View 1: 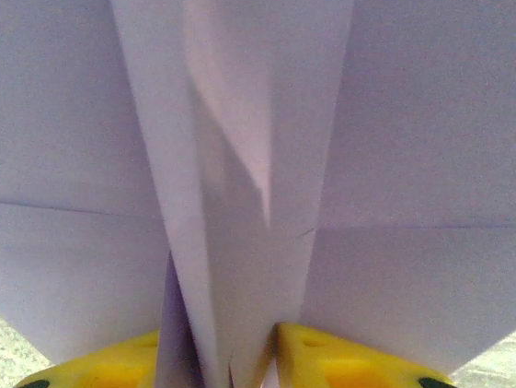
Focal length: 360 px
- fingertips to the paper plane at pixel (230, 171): 4.5 cm
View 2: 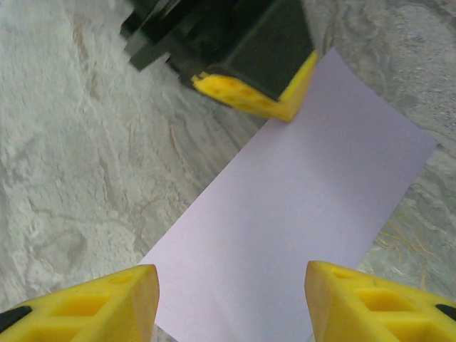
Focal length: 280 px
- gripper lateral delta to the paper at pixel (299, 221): Right: 4.4 cm
